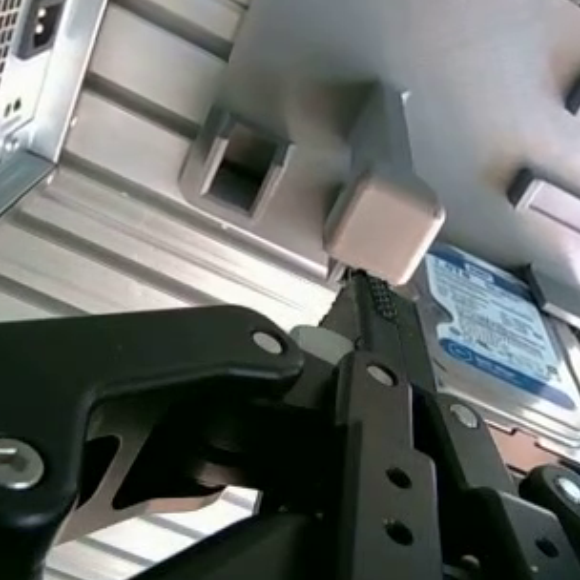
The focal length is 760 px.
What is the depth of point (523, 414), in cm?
25.2
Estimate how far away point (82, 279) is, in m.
0.390
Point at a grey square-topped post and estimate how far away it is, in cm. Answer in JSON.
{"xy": [384, 220], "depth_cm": 21.7}
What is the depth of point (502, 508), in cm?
9.7
